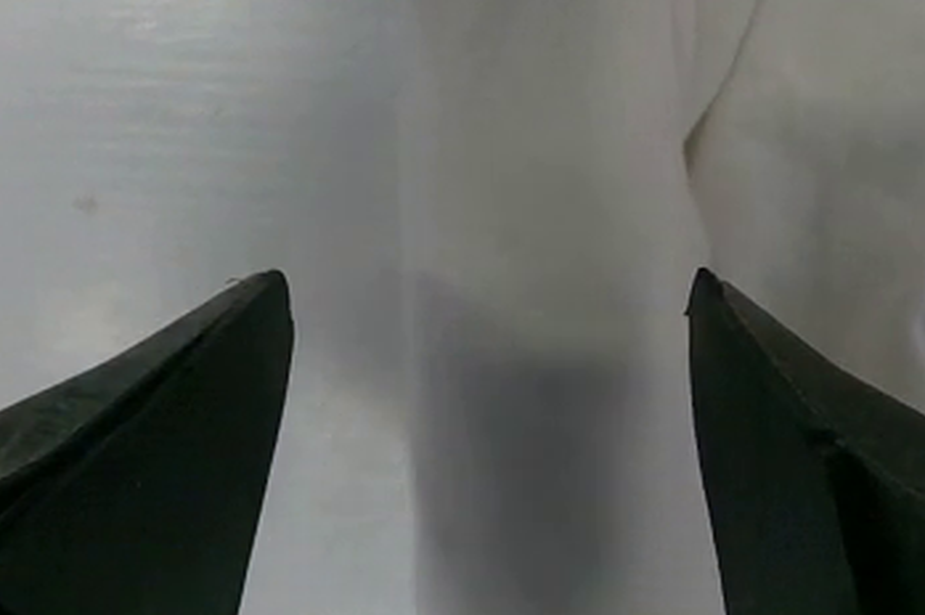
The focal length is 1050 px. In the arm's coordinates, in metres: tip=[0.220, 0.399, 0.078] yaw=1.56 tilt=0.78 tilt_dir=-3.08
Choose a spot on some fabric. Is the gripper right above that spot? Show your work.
Fabric: pixel (915, 3)
Where the gripper would land: (512, 254)
Gap right in the picture: about 0.075 m
Gap up in the picture: about 0.047 m
Picture right, in the arm's axes = (cos(yaw), sin(yaw)) = (cos(1.56), sin(1.56)) = (0.011, 1.000)
Picture up, in the arm's axes = (-sin(yaw), cos(yaw)) = (-1.000, 0.011)
Move = gap right * picture right + gap up * picture up = 0.075 * (0.011, 1.000) + 0.047 * (-1.000, 0.011) = (-0.046, 0.076) m
Goal = tip + move = (0.220, 0.399) + (-0.046, 0.076) = (0.174, 0.475) m
Distance to move = sqrt((-0.046)^2 + 0.076^2) = 0.089 m
Lined up (within 0.02 m)? 0.089 >= 0.02, so no
